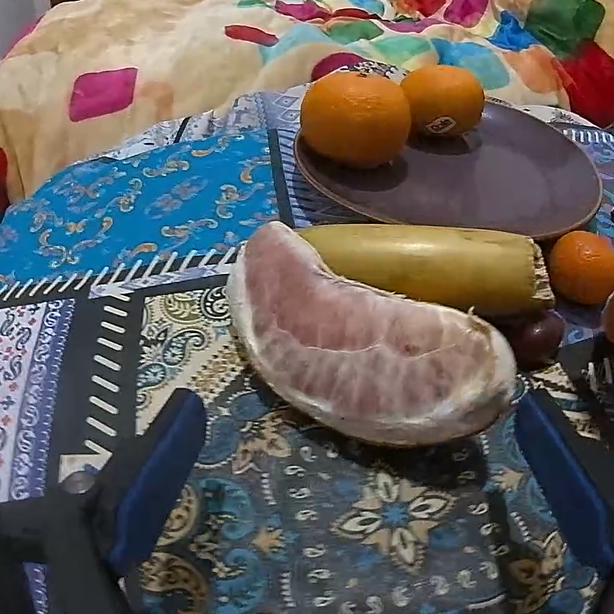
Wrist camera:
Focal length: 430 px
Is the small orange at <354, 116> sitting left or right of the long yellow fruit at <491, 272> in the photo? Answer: Left
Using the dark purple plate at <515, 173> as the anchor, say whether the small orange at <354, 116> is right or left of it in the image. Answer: Left
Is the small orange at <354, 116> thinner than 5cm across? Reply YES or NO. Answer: NO
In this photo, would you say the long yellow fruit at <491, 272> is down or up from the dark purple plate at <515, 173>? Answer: Down
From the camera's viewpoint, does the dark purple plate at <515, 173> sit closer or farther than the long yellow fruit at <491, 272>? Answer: Farther
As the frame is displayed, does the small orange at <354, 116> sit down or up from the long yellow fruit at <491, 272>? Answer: Up
